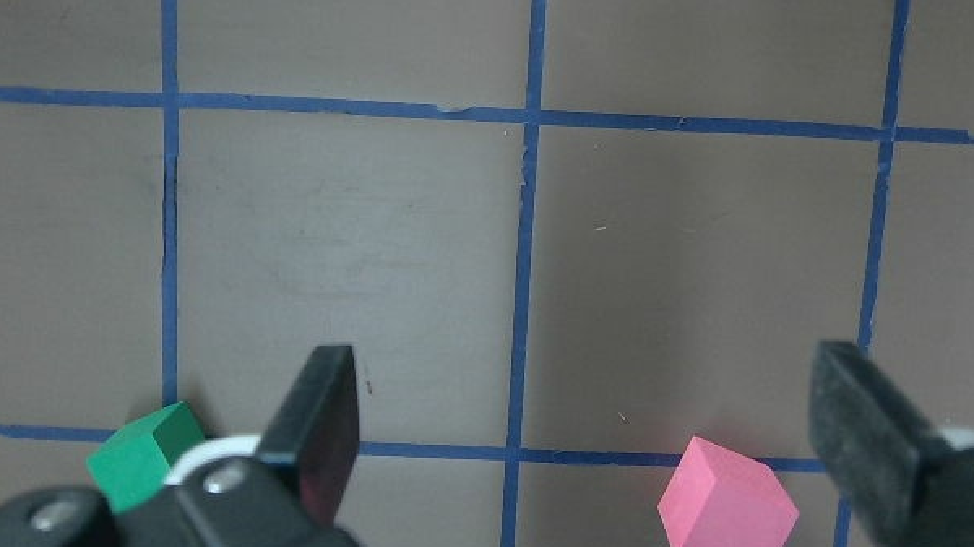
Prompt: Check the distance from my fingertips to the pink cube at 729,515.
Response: 0.376 m

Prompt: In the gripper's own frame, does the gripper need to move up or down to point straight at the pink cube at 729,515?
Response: down

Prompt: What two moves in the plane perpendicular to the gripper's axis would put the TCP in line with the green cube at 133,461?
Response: 0.262 m left; 0.200 m down

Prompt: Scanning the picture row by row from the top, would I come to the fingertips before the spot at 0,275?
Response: no

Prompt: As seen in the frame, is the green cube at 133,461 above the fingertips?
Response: no

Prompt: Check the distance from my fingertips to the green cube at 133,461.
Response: 0.427 m

